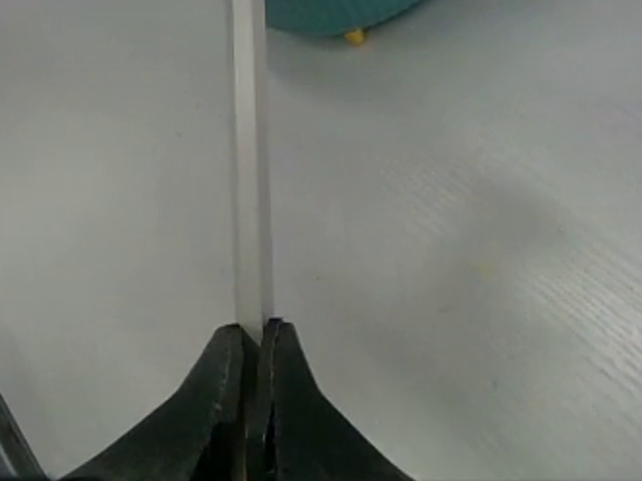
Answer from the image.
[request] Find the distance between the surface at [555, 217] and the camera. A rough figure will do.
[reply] Approximately 12 in
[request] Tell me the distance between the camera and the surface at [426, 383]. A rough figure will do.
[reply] Approximately 12 in
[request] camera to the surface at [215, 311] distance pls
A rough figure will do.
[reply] Approximately 14 in
